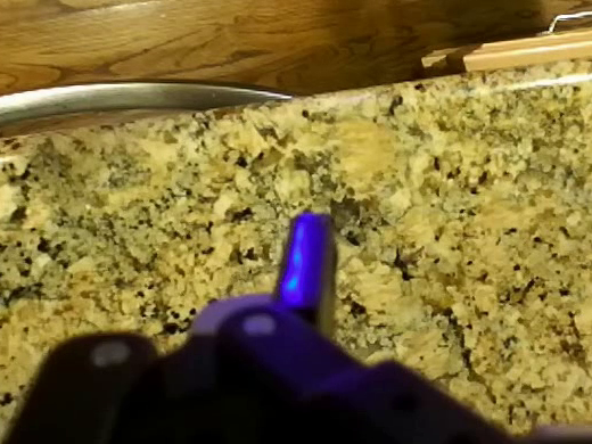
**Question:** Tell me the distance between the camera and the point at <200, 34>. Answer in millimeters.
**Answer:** 1501mm

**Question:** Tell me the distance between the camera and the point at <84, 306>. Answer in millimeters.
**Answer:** 621mm

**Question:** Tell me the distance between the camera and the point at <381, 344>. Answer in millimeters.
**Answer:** 608mm

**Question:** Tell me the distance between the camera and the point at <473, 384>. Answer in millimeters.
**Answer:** 609mm

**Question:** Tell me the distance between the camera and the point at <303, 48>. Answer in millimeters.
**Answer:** 1492mm

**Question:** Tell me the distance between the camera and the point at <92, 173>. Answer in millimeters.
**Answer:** 601mm

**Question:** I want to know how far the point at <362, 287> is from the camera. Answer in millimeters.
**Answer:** 601mm

